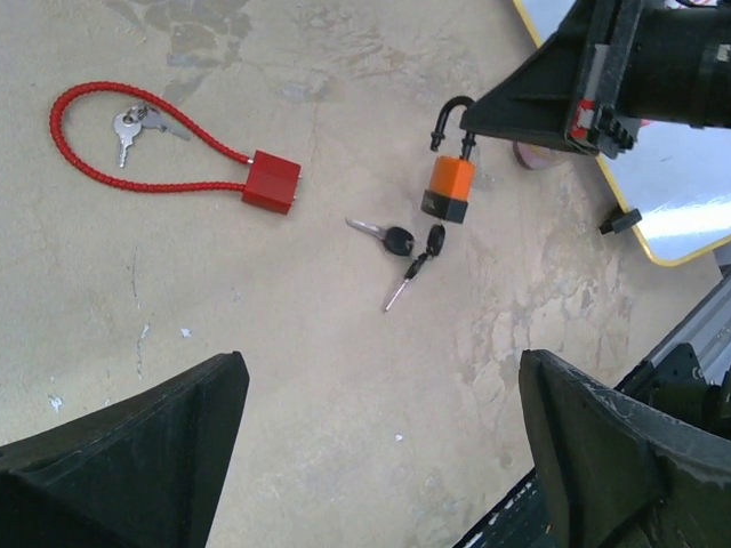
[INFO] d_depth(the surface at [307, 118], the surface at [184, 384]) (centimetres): 24.5
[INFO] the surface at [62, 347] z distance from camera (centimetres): 27.3
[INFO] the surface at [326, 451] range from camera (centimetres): 33.0
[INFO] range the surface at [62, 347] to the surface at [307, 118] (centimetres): 21.1
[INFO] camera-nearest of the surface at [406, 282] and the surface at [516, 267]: surface at [406, 282]
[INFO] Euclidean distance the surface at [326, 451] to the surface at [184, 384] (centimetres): 23.5
